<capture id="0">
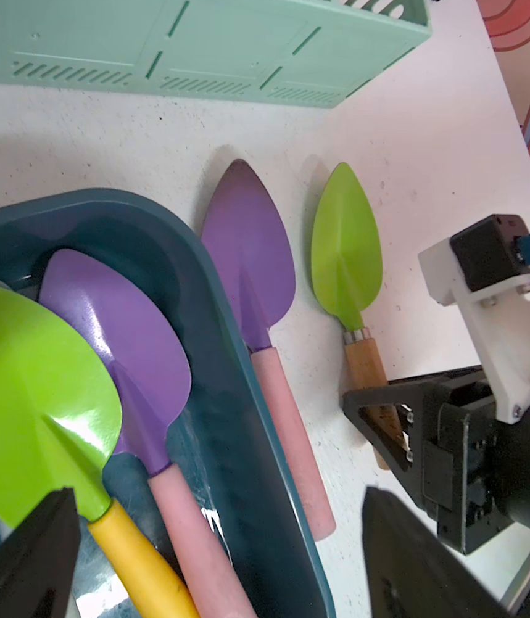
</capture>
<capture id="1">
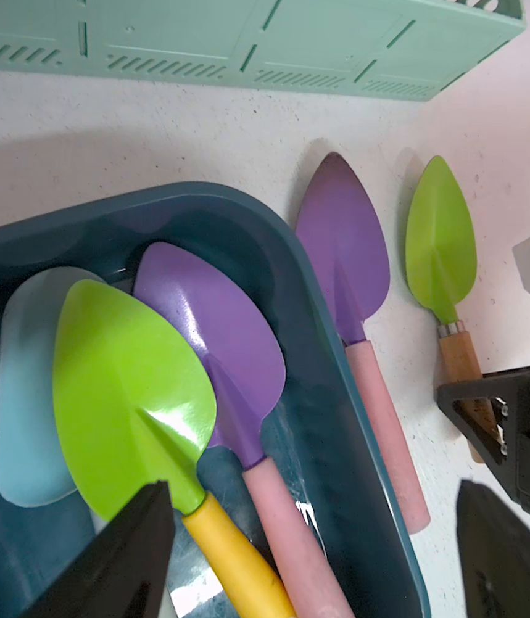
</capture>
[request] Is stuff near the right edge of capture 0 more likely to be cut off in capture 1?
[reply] Yes.
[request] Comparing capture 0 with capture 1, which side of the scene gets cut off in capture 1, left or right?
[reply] Right.
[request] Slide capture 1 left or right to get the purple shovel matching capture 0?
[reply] Left.
